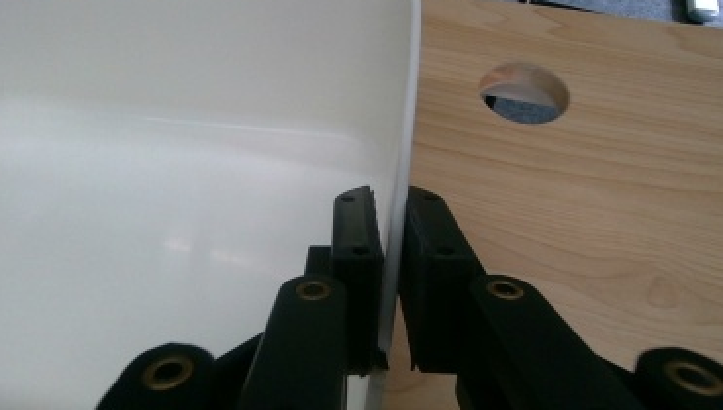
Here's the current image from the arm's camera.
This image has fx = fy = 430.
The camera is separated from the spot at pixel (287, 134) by 0.227m.
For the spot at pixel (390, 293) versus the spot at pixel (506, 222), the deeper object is the spot at pixel (506, 222).
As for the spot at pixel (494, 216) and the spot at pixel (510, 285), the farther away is the spot at pixel (494, 216).
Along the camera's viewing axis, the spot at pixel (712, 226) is 0.199m out.
